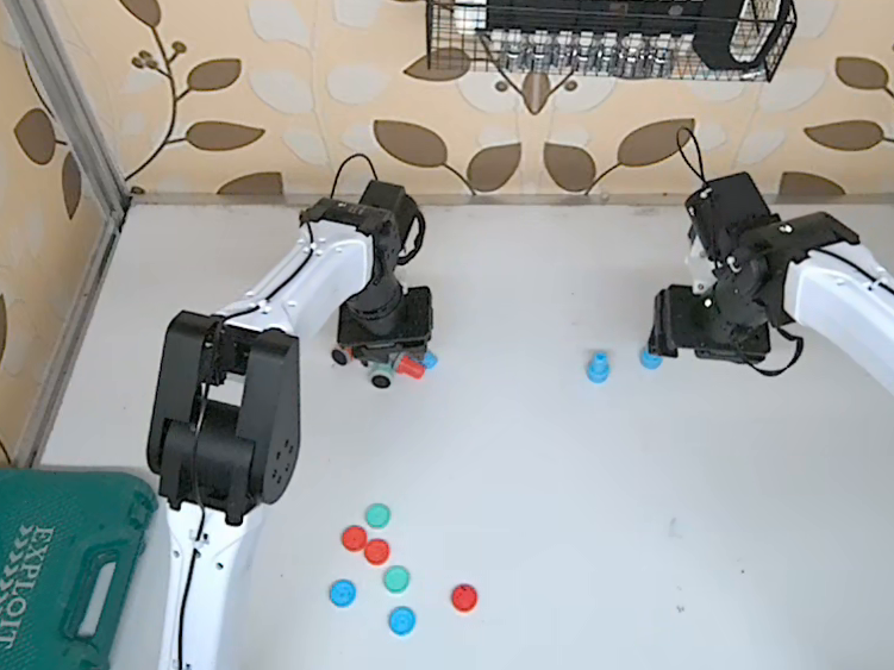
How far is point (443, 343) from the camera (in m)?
1.076
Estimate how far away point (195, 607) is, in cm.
63.2
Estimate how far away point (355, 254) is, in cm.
75.7
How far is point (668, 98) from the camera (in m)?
1.133
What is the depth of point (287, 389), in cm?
60.7
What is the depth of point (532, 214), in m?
1.230
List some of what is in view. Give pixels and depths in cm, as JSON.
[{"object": "socket rail tool black", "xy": [730, 13], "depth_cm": 85.1}]
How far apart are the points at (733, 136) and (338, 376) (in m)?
0.616
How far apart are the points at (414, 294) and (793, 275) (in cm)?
42.5
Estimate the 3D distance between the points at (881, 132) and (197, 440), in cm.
98.0
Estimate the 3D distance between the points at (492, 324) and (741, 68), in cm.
41.6
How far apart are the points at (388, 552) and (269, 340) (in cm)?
38.2
